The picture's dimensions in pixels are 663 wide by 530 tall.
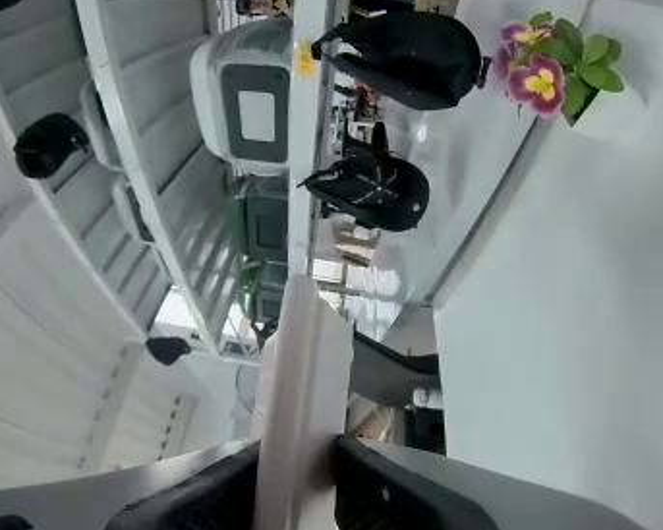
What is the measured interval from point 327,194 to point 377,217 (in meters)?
0.115

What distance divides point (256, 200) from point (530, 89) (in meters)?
0.746

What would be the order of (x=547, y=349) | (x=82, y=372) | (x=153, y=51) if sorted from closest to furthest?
(x=547, y=349)
(x=153, y=51)
(x=82, y=372)

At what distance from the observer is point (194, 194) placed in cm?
99.6

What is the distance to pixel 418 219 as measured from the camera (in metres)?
0.630

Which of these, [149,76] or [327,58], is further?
[149,76]

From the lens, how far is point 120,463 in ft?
7.742

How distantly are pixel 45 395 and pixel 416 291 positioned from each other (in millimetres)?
2640

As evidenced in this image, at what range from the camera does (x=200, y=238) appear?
1.100m

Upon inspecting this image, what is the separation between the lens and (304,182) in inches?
23.79

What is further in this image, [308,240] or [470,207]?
[308,240]

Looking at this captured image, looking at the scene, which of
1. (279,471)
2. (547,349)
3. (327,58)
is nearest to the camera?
(279,471)

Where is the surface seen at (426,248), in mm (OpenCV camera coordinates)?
(270, -49, 829)

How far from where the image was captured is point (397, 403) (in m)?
1.017

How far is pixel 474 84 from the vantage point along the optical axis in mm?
414

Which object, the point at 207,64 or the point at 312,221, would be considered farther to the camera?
the point at 312,221

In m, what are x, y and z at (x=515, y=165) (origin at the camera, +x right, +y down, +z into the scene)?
(0.378, -0.211, 0.554)

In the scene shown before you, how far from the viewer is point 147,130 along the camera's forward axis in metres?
0.658

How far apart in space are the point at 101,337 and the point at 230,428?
235.1cm

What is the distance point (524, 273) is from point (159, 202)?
84.6cm

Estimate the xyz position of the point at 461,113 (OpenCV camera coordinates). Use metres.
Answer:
(0.331, -0.390, 0.693)

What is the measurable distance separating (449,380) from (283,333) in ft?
1.752

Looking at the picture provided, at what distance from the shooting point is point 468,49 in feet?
1.224
